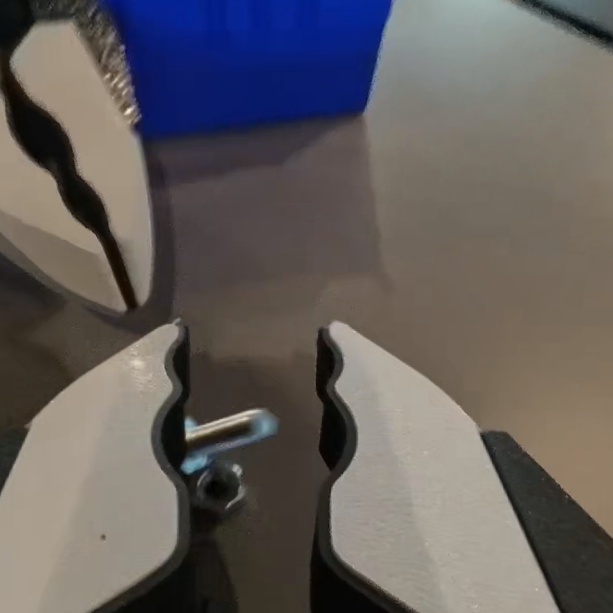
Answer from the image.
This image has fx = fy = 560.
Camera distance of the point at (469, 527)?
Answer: approximately 74mm
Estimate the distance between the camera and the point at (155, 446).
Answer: approximately 85mm
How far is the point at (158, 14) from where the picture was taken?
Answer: approximately 279mm
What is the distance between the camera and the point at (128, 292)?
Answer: approximately 175mm
